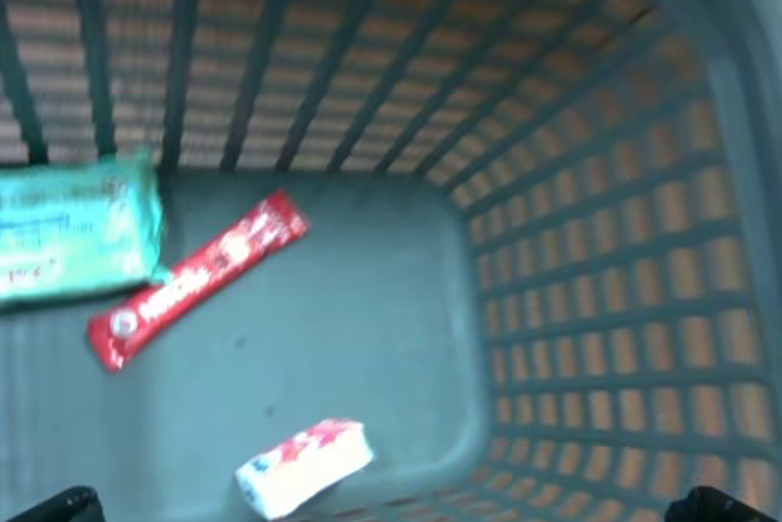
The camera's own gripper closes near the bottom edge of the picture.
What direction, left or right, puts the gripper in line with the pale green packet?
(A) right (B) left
B
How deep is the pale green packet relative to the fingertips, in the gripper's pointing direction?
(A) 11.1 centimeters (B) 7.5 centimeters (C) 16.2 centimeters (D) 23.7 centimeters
D
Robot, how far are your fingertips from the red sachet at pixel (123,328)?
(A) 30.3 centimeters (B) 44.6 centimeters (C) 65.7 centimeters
A
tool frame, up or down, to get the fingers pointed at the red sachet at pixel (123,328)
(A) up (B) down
B
